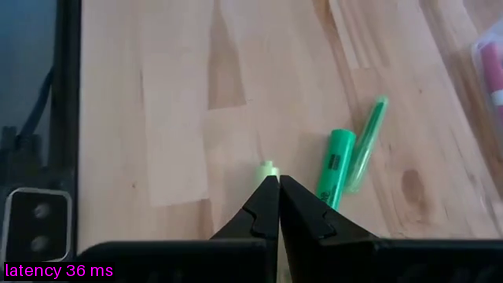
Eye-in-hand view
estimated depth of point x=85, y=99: 8.0 in.
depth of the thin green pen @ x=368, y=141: 7.7 in.
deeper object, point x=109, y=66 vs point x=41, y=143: Point x=109, y=66.
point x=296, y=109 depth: 8.2 in.
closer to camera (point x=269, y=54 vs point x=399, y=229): Point x=399, y=229.
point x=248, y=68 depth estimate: 8.5 in.
